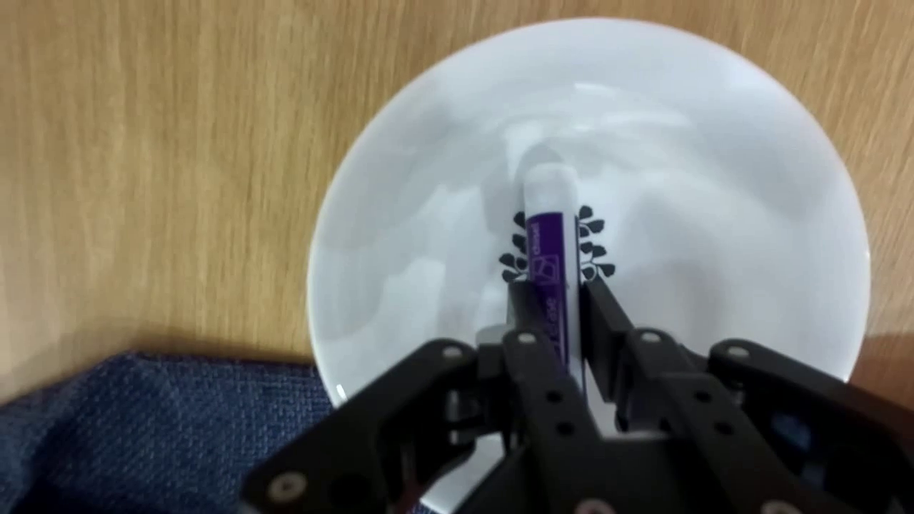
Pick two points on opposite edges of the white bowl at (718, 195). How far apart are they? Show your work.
Real size: about 13.1 cm
Edges: (318, 218), (854, 192)
Size in the image = sqrt((854 - 318)^2 + (218 - 192)^2) = 537 px
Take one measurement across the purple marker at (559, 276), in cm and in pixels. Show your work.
Real size: about 1.5 cm
Edges: (529, 277), (578, 276)
Size in the image = sqrt((578 - 529)^2 + (277 - 276)^2) = 49 px
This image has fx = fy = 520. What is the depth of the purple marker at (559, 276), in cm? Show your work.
Distance = focal length * real size / size in the image = 520 * 1.5 / 49 = 15.9 cm
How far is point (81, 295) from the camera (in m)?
0.216
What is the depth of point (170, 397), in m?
0.216
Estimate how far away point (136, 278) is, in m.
0.212
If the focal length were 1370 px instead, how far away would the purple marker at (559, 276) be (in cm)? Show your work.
Distance = focal length * real size / size in the image = 1370 * 1.5 / 49 = 41.9 cm
